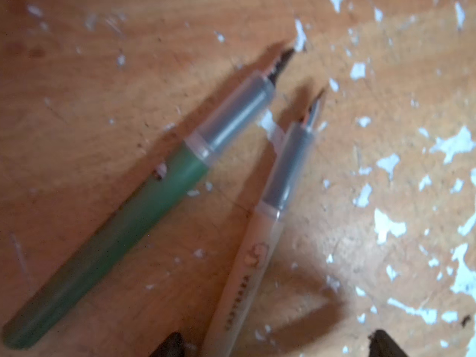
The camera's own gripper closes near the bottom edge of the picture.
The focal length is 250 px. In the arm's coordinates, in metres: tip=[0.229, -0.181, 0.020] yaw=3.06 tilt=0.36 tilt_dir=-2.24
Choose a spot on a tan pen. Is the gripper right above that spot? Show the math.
Tan pen: pixel (243, 272)
Going straight down, the gripper lands at: (266, 329)
Error right in the picture ≈ -0.010 m
Error up in the picture ≈ 0.027 m
Picture right, in the arm's axes = (cos(yaw), sin(yaw)) = (cos(3.06), sin(3.06)) = (-0.997, 0.082)
Picture up, in the arm's axes = (-sin(yaw), cos(yaw)) = (-0.082, -0.997)
Move = error right × picture right + error up × picture up = -0.010 × (-0.997, 0.082) + 0.027 × (-0.082, -0.997) = (0.008, -0.028) m
New position = tip + move = (0.229, -0.181) + (0.008, -0.028) = (0.237, -0.209) m
Distance to move = √(0.008² + (-0.028)²) = 0.029 m
Lined up (within 0.02 m)? 0.029 ≥ 0.02, so no
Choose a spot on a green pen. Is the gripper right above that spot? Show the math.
Green pen: pixel (125, 233)
Going straight down, the gripper lands at: (266, 329)
Error right in the picture ≈ -0.046 m
Error up in the picture ≈ 0.042 m
Picture right, in the arm's axes = (cos(yaw), sin(yaw)) = (cos(3.06), sin(3.06)) = (-0.997, 0.082)
Picture up, in the arm's axes = (-sin(yaw), cos(yaw)) = (-0.082, -0.997)
Move = error right × picture right + error up × picture up = -0.046 × (-0.997, 0.082) + 0.042 × (-0.082, -0.997) = (0.042, -0.046) m
New position = tip + move = (0.229, -0.181) + (0.042, -0.046) = (0.271, -0.227) m
Distance to move = √(0.042² + (-0.046)²) = 0.062 m
Lined up (within 0.02 m)? 0.062 ≥ 0.02, so no
